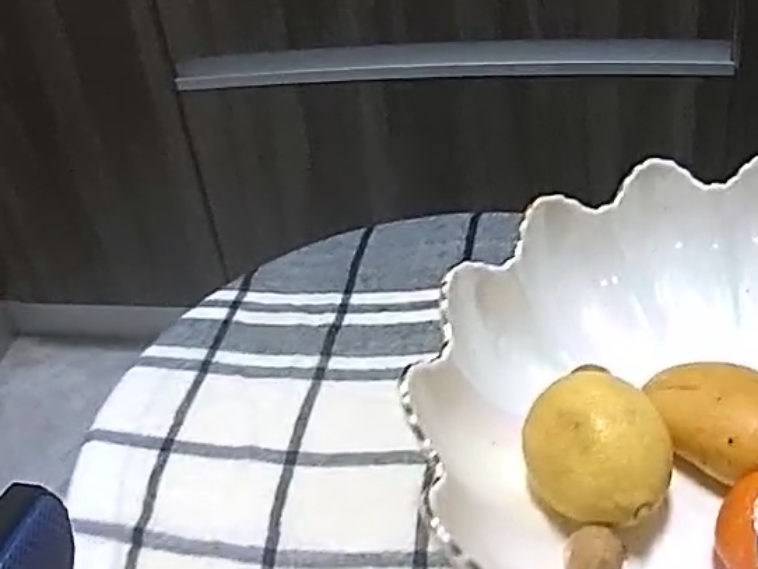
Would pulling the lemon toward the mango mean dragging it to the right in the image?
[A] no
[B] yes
[B]
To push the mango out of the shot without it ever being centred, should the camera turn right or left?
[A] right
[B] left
[B]
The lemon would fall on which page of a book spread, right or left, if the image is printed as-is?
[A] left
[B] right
[B]
